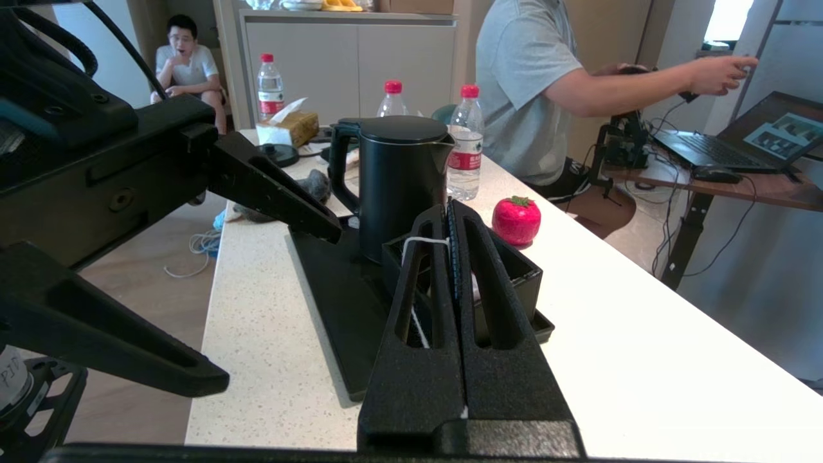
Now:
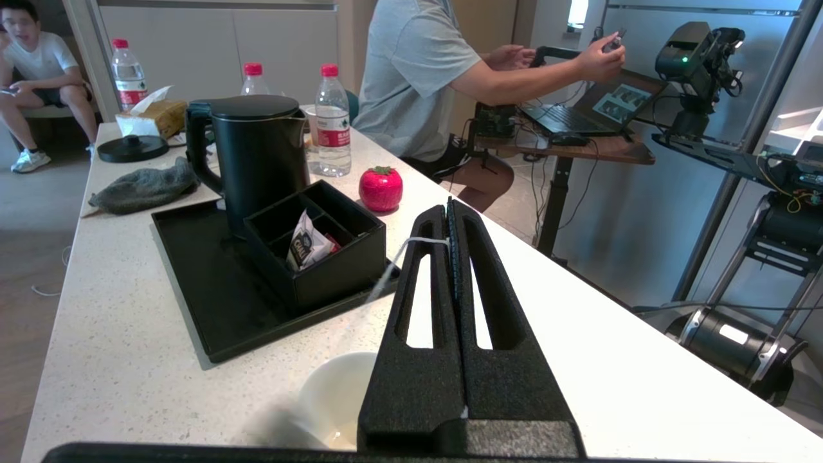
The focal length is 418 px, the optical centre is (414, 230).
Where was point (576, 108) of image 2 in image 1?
[721, 138]
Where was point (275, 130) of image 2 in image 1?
[423, 154]
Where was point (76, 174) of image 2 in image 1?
hidden
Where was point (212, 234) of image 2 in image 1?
[343, 252]
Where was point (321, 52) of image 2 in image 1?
[436, 67]
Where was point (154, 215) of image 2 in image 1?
[290, 226]
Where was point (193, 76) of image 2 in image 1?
[316, 86]
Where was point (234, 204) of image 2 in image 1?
[370, 225]
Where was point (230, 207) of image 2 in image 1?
[365, 227]
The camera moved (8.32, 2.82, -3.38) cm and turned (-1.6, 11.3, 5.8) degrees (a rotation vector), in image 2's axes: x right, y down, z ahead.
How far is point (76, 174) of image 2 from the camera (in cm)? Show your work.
Same point in image 1: hidden, so can't triangulate
Estimated depth ≈ 307.4 cm
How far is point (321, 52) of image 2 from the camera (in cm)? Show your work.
Same point in image 1: (436, 67)
Lens distortion: small
Without the rotation = (436, 67) rotated by (1.6, -11.3, -5.8) degrees = (335, 54)
Shift in x = 335 - 321 = 14 px
Pixels from centre = 335 - 414 = -79 px
Depth = (focal length · move right - pixels from centre · move ahead) / shift = (418 · 8.32 - (-79) · (-3.38)) / 14 = (3477.76 - 267.02) / 14 = 3210.74 / 14 = 229.3 cm
